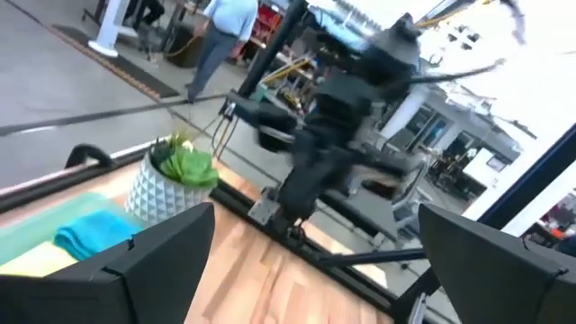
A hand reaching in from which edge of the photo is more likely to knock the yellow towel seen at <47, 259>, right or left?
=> Left.
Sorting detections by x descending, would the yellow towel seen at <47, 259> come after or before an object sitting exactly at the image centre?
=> After.
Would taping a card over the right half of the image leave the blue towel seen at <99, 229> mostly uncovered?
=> Yes.
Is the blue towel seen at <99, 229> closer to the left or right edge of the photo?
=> Left.
